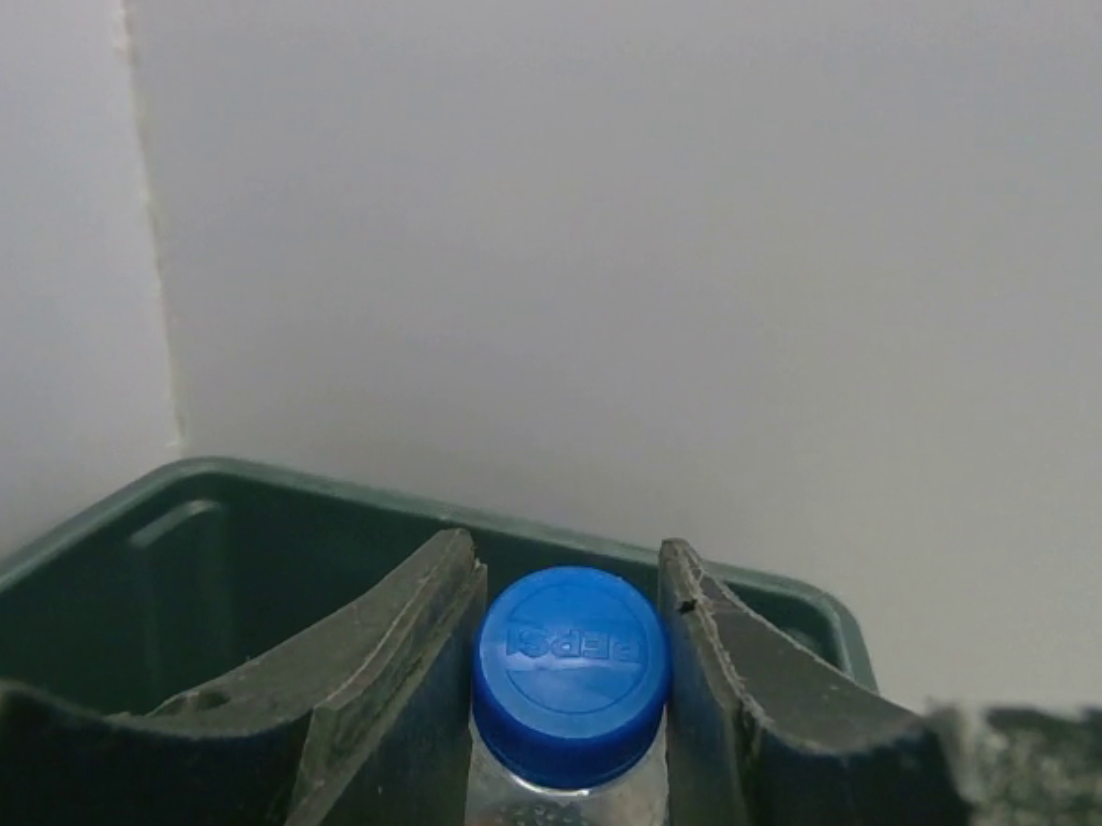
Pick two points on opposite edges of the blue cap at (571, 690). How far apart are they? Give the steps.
Actual span ≈ 3.0 cm
Edge pixels: (571, 568), (571, 787)
Apparent span = 787 - 568 = 219 px
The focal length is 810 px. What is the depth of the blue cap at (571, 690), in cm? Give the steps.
Distance = focal length * actual span / apparent span = 810 * 3.0 / 219 = 11.1 cm
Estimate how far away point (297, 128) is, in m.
0.305
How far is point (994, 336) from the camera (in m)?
0.292
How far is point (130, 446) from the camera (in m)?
0.349
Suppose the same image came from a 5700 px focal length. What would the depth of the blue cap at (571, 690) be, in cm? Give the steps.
Distance = focal length * actual span / apparent span = 5700 * 3.0 / 219 = 78.1 cm
